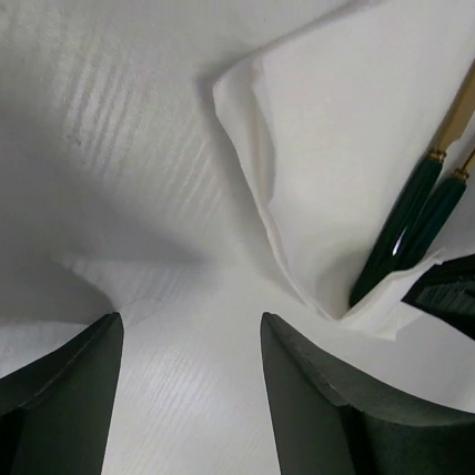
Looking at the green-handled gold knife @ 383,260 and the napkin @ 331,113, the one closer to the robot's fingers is the napkin.
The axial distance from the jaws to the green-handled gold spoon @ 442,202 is 8.1 cm.
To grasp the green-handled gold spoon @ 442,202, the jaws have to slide right.
